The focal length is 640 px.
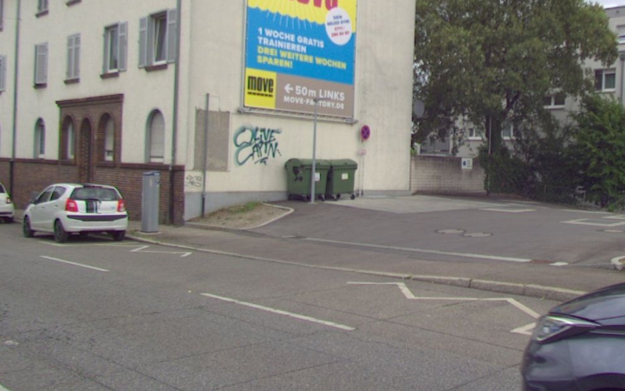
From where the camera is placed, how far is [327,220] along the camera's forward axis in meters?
18.9

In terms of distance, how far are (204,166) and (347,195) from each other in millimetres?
5329

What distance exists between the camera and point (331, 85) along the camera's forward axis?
2361cm

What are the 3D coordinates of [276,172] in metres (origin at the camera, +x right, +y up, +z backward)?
(-1.20, 0.78, -22.41)

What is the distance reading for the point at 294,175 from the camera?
72.5 ft

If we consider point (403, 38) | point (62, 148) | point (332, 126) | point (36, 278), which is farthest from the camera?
point (62, 148)

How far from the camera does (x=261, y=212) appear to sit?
20.8m

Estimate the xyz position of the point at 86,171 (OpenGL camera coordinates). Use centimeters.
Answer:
(-864, 97, -2653)

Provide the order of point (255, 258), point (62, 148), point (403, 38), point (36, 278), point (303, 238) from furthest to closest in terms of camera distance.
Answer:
point (62, 148)
point (403, 38)
point (303, 238)
point (255, 258)
point (36, 278)

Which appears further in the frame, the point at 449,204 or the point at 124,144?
the point at 449,204

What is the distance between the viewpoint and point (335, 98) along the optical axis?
78.1 ft

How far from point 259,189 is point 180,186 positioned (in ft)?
8.82

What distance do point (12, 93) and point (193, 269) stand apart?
2449 centimetres

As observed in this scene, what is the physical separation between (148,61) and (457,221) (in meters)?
11.8

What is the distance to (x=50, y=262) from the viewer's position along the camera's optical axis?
13.5 m

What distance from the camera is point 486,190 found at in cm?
3022

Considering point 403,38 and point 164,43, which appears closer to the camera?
point 164,43

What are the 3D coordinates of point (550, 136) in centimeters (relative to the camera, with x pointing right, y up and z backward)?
(1206, 288, -3095)

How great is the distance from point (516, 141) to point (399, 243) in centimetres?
2756

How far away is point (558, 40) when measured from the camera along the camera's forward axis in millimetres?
26263

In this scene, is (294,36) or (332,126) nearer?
(294,36)

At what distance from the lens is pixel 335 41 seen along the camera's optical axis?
23.6 m

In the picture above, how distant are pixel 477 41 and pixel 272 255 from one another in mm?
16313
